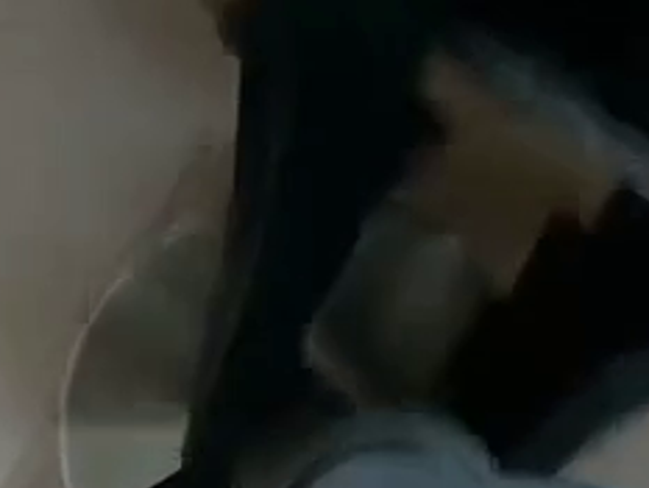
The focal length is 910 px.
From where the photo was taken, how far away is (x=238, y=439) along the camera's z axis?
0.466 feet

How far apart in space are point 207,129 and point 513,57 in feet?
0.265

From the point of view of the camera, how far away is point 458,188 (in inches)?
7.54

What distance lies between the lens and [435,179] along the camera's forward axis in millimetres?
191

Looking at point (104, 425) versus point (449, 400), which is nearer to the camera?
point (449, 400)

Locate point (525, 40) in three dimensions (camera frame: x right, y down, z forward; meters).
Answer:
(0.027, -0.027, 0.122)

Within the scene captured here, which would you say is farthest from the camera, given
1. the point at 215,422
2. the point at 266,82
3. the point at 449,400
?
the point at 449,400

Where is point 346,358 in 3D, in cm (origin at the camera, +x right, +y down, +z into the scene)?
(0.5, 2.4, 18.6)

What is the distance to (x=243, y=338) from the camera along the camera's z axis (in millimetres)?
134

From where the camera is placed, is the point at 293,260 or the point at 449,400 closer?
the point at 293,260

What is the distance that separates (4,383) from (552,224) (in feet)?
0.378

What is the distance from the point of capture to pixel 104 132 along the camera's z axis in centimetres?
18.6

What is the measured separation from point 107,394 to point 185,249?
1.36 inches

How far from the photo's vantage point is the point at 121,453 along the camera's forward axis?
0.626 feet

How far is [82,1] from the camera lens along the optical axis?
184mm

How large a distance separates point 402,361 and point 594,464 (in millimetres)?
59

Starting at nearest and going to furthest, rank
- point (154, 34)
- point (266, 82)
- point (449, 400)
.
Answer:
point (266, 82), point (449, 400), point (154, 34)

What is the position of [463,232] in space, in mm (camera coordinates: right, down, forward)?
(30, -2, 191)

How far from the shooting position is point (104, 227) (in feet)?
0.615

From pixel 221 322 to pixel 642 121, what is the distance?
2.65 inches

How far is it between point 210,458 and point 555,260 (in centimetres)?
7.2

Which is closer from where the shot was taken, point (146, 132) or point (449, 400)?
point (449, 400)

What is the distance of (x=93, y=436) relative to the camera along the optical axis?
19.0cm
